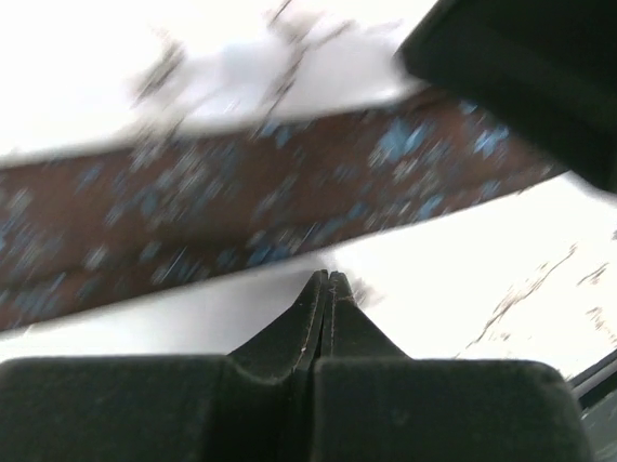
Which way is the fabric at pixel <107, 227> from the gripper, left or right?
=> Left
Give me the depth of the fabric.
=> 11.0 cm
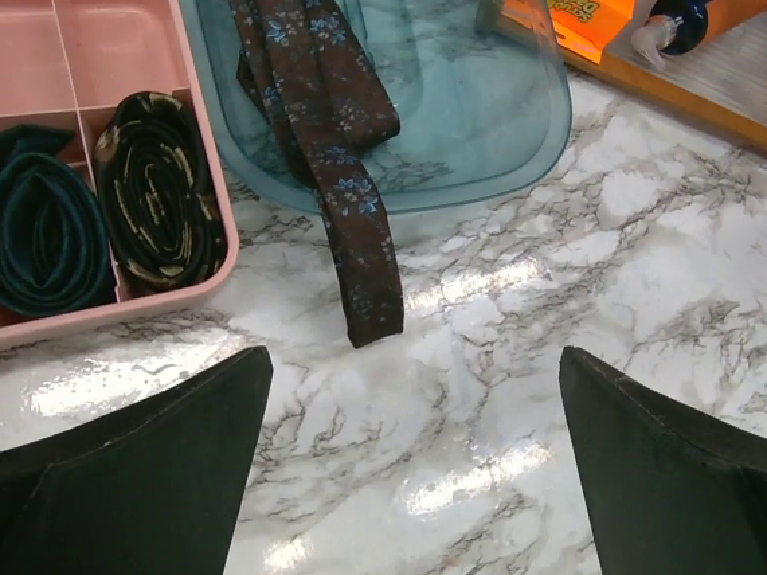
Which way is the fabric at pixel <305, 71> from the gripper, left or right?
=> Left
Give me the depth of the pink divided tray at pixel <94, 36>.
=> 35.6 cm
